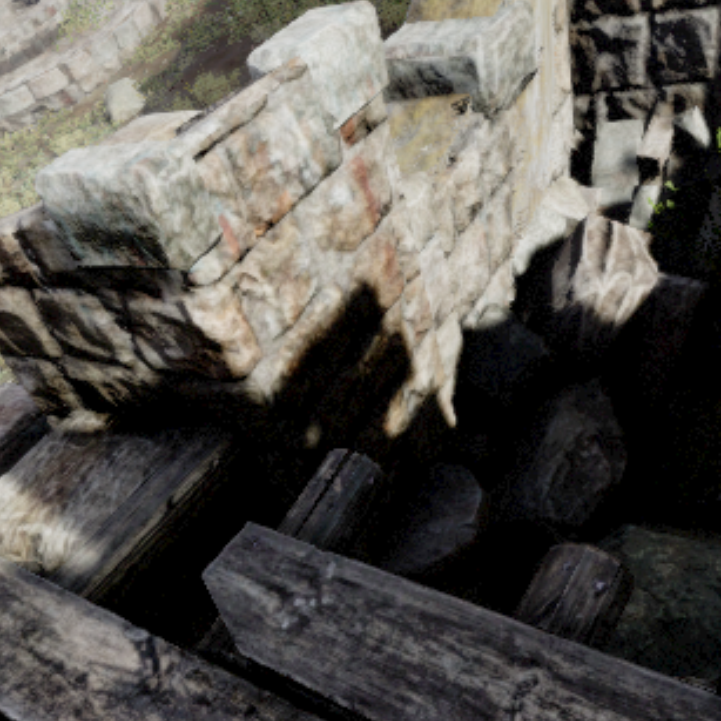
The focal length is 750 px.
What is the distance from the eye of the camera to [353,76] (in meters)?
2.92

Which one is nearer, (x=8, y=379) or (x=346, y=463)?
(x=346, y=463)

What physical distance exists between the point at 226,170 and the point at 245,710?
1582mm

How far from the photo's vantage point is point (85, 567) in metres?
2.29

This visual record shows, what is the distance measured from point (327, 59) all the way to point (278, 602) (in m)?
1.86

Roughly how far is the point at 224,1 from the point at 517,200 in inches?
418

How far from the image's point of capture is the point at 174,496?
8.23 feet

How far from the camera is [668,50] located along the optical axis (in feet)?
19.0

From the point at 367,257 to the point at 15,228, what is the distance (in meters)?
1.31

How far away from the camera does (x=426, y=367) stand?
372 centimetres

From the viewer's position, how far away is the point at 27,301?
2.81 metres

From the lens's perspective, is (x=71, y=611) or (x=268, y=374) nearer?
(x=71, y=611)

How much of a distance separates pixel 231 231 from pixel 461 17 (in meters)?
3.30

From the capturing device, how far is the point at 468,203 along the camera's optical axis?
480 centimetres

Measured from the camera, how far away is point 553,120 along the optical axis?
5.96 meters

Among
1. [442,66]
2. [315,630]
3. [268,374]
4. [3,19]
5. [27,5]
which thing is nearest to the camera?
[315,630]

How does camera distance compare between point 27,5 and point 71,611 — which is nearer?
point 71,611

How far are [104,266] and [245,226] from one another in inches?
18.1

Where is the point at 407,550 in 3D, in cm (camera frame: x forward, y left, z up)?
(346, -22, -91)

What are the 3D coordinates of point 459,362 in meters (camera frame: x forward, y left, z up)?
(4.42, -0.57, -0.04)

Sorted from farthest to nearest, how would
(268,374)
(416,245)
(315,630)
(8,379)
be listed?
(8,379) → (416,245) → (268,374) → (315,630)

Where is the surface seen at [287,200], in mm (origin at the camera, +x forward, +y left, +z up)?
(2684, 251, 520)

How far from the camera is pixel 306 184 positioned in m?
2.77
